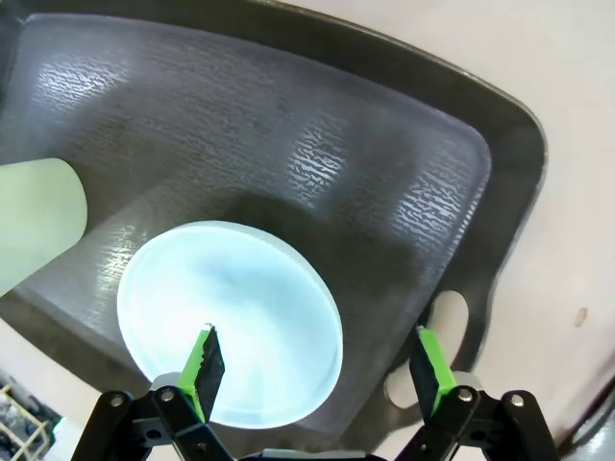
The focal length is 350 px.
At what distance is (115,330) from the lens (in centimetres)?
23.3

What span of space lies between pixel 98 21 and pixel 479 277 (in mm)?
272

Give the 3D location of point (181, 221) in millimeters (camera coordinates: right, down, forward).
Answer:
(-75, -10, 195)

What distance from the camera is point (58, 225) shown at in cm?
17.6

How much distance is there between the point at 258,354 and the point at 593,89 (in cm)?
23.6

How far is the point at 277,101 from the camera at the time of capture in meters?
0.17

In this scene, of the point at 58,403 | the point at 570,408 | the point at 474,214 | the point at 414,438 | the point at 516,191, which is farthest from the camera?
the point at 58,403

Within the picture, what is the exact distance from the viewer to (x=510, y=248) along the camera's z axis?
0.15 meters

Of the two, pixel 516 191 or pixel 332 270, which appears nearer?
pixel 516 191

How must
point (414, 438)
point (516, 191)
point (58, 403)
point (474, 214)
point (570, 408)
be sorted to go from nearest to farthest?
1. point (414, 438)
2. point (516, 191)
3. point (474, 214)
4. point (570, 408)
5. point (58, 403)

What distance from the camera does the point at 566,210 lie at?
0.545 ft

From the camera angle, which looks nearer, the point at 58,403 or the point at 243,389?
the point at 243,389

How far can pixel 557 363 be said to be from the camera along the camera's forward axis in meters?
0.20

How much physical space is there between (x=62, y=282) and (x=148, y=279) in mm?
146

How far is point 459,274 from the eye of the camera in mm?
176

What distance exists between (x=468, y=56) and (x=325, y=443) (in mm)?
279

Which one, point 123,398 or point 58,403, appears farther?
point 58,403

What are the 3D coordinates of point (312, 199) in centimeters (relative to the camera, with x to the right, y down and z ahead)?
(0.2, -2.0, 18.1)

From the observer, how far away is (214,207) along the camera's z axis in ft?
0.62

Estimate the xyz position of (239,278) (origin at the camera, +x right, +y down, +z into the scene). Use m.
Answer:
(-0.029, 0.017, 0.144)

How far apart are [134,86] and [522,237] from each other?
0.793ft

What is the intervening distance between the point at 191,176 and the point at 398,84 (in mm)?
120

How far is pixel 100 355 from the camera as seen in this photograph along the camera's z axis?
0.798ft
